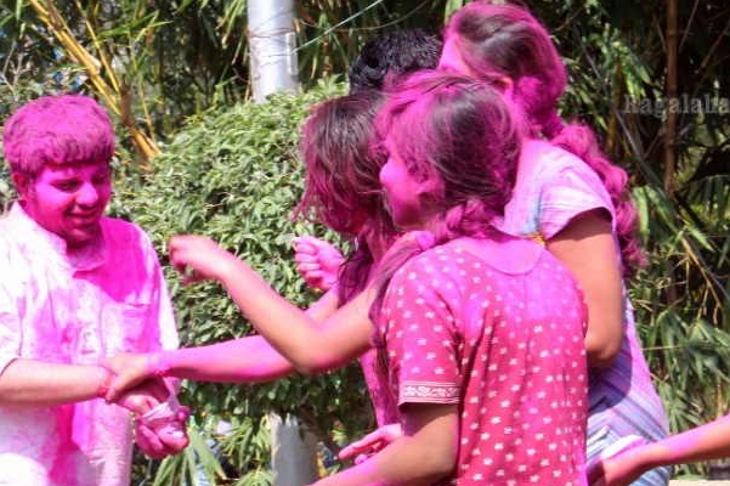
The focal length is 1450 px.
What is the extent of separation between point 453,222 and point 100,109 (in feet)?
3.76

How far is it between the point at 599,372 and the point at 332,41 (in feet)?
11.8

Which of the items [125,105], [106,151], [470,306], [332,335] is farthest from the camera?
[125,105]

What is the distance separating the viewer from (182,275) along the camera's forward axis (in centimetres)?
297

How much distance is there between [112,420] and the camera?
3.03m

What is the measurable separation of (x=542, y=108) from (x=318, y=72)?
332 cm

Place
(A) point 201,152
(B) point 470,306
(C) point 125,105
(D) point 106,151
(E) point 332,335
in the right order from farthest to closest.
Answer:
(C) point 125,105 → (A) point 201,152 → (D) point 106,151 → (E) point 332,335 → (B) point 470,306

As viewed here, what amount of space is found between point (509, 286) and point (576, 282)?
0.22 meters

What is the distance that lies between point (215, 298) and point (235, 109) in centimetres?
66

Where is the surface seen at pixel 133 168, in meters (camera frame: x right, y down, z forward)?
(-0.93, -0.30, 5.79)

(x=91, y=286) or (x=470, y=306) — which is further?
(x=91, y=286)

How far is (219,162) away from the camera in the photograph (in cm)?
460

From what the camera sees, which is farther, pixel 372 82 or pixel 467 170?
pixel 372 82

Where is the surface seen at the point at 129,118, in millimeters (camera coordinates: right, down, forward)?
(-997, -527, 6100)

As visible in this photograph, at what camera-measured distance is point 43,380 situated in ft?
9.14

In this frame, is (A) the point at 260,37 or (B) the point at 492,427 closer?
(B) the point at 492,427

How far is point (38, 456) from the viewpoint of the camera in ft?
9.47

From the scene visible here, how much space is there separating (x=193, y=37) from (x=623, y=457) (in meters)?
4.68

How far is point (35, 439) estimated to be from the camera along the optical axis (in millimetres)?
2894

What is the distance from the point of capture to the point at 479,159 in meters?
2.23

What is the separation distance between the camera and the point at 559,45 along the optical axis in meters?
6.53

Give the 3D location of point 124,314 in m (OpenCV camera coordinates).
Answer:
(-0.52, 0.15, 3.12)

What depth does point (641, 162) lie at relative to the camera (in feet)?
20.9
